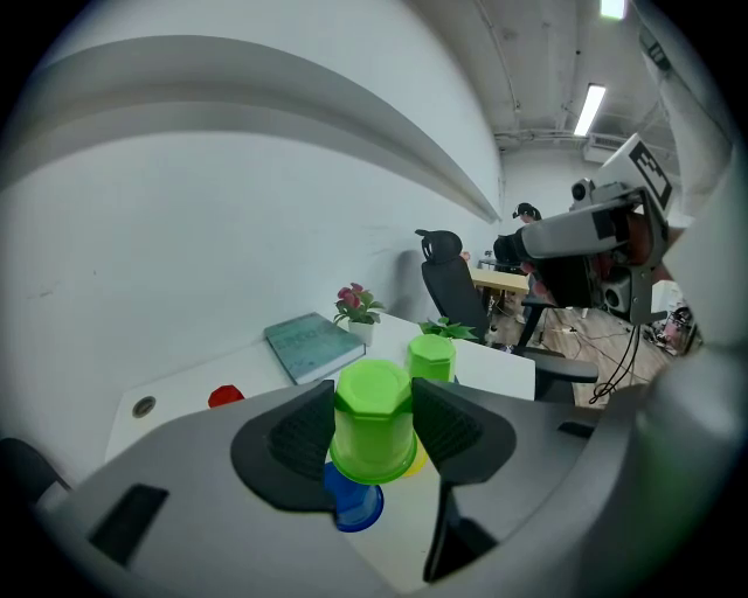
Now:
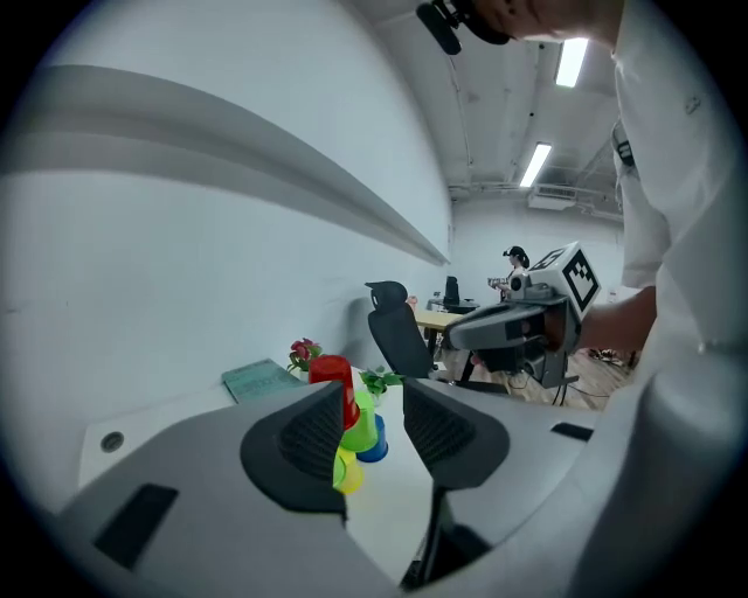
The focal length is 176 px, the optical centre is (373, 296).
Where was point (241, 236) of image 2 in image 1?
[275, 179]
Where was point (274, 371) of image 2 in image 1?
[319, 324]
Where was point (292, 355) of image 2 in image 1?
[339, 304]
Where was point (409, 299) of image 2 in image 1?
[463, 253]
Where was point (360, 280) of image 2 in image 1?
[409, 229]
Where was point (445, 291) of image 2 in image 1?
[496, 251]
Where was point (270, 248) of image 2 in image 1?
[308, 191]
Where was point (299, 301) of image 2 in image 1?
[345, 251]
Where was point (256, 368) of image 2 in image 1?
[301, 322]
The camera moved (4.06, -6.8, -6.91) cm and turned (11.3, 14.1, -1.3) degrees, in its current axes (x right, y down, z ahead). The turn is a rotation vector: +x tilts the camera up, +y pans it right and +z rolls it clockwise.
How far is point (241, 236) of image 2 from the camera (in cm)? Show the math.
Same point in image 1: (275, 179)
Lens distortion: too large to triangulate
Depth ≈ 43.4 cm
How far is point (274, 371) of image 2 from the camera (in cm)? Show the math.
Same point in image 1: (319, 324)
Lens distortion: too large to triangulate
Depth ≈ 47.0 cm
